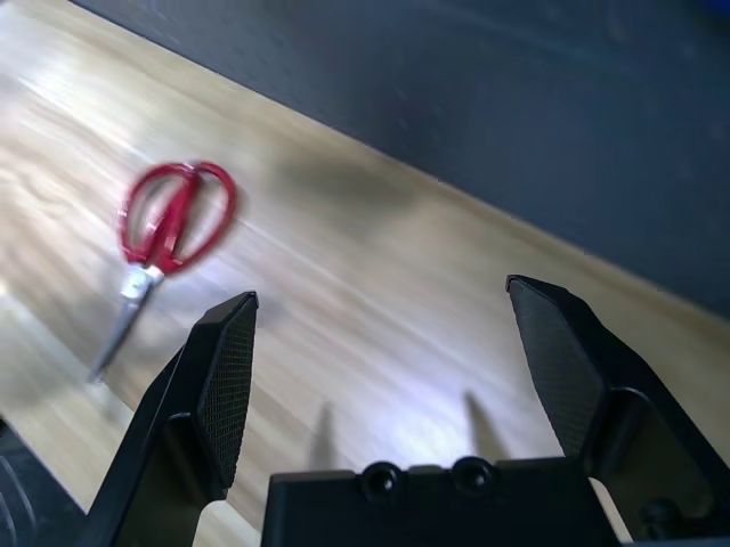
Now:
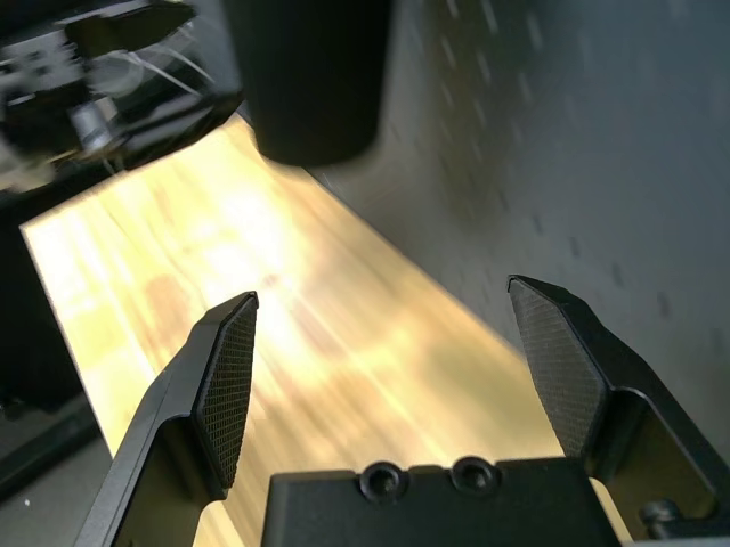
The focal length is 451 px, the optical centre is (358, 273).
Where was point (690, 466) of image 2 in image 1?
on the gripper
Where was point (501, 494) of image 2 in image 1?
on the gripper
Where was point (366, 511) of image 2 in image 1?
on the gripper
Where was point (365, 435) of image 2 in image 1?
[236, 263]
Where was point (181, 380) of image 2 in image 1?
on the gripper
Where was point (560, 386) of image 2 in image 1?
on the gripper
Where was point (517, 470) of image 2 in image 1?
on the gripper
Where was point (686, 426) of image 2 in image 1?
on the gripper
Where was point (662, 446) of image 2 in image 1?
on the gripper
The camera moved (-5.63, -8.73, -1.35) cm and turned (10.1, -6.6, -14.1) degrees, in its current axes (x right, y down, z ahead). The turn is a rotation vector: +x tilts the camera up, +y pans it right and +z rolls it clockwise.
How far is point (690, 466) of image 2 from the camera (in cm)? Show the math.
Match in image 1: it moves with the camera, so can't triangulate
Depth by eye ≈ 6.6 cm
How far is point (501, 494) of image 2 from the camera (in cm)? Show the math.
Match in image 1: it moves with the camera, so can't triangulate
Depth by eye ≈ 6.0 cm
